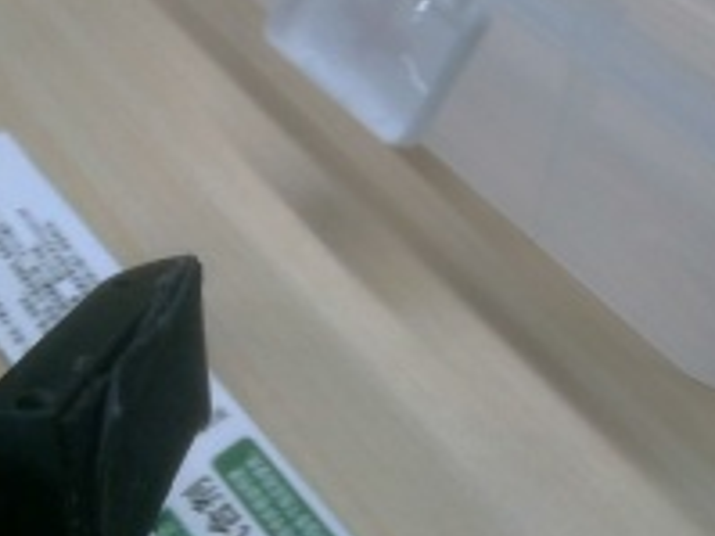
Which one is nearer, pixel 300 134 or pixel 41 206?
pixel 41 206

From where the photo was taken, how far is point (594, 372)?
9.63 inches

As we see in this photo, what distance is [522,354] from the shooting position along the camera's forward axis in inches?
9.80

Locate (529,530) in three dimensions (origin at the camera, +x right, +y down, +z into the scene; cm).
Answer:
(4.9, 7.4, 22.0)

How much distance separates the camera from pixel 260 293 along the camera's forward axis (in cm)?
26.4

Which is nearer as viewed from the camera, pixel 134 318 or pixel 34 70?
pixel 134 318

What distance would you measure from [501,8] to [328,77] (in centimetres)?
6.1

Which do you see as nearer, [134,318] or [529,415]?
[134,318]

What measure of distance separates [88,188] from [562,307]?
0.570ft

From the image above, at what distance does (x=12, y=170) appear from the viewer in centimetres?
17.0

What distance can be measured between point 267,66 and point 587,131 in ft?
0.509

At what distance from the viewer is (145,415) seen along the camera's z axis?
0.081 metres

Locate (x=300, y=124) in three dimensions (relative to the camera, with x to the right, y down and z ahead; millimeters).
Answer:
(-22, -56, 303)

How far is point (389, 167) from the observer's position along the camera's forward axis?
0.291 metres

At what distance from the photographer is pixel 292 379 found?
0.808 ft

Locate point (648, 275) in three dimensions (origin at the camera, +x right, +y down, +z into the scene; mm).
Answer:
(87, 2, 229)

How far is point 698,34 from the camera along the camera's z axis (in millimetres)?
325

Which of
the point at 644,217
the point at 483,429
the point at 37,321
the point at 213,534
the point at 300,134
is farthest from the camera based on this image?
the point at 300,134

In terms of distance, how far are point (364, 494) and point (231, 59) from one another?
0.612 feet

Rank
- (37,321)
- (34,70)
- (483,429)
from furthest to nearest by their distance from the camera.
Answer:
(34,70) > (483,429) > (37,321)

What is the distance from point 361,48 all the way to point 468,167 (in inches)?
2.56

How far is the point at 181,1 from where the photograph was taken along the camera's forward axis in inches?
13.50
